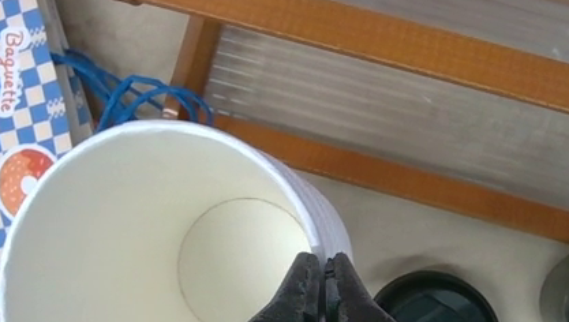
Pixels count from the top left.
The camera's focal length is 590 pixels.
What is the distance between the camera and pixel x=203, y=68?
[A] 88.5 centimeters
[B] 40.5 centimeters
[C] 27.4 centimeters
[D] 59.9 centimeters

B

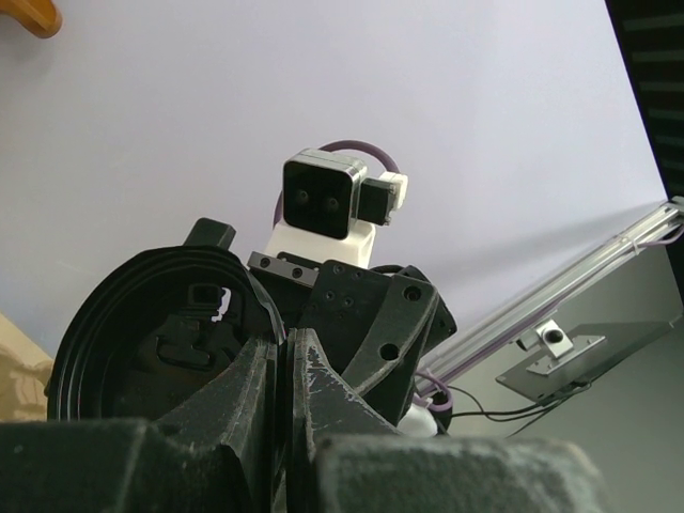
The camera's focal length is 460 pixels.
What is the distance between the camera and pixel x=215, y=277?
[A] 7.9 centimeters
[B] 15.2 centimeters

B

